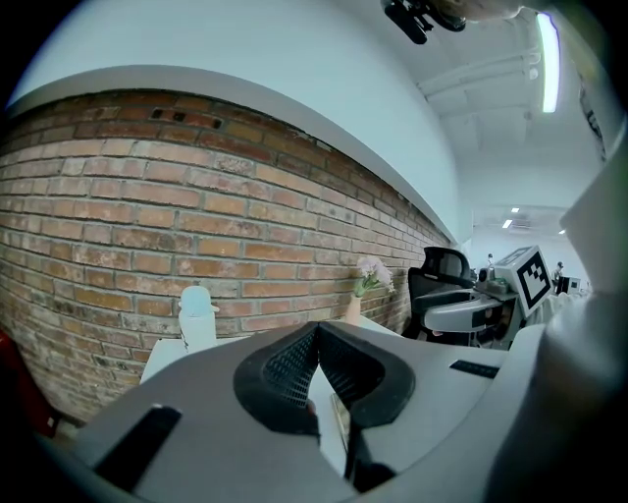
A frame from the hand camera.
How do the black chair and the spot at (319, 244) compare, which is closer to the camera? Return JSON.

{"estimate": "spot at (319, 244)"}

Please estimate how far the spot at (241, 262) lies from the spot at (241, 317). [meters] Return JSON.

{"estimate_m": 0.168}

